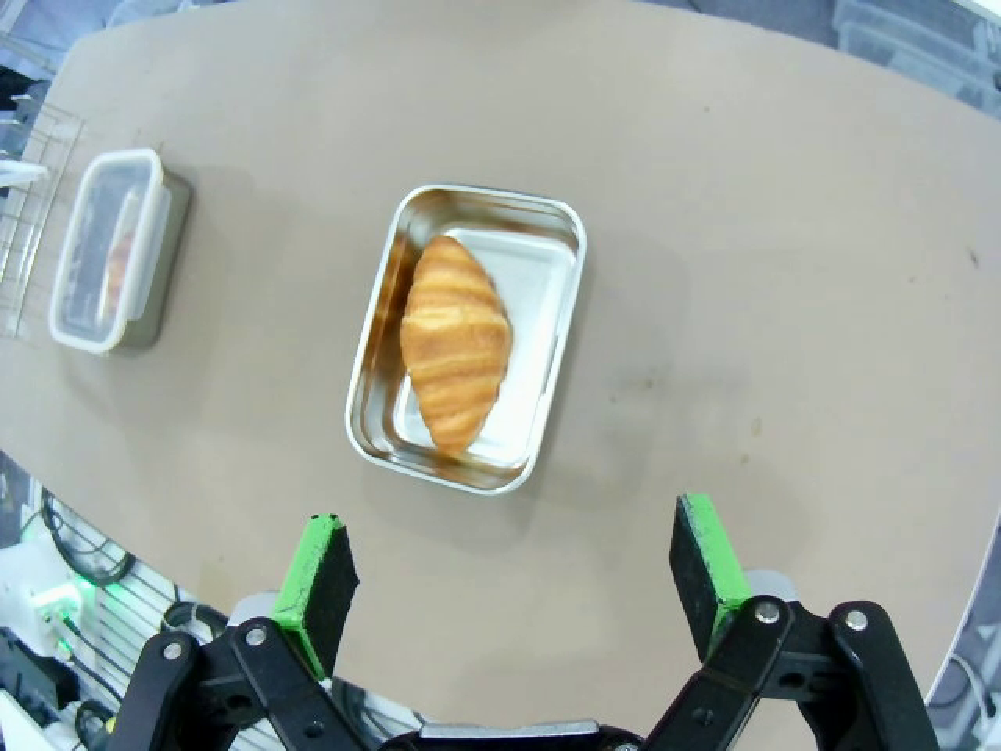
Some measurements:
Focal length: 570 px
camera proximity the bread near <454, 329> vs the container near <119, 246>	The bread.
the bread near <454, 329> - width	7.1cm.
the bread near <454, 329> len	12.5cm.
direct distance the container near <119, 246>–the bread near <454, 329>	40.9cm.
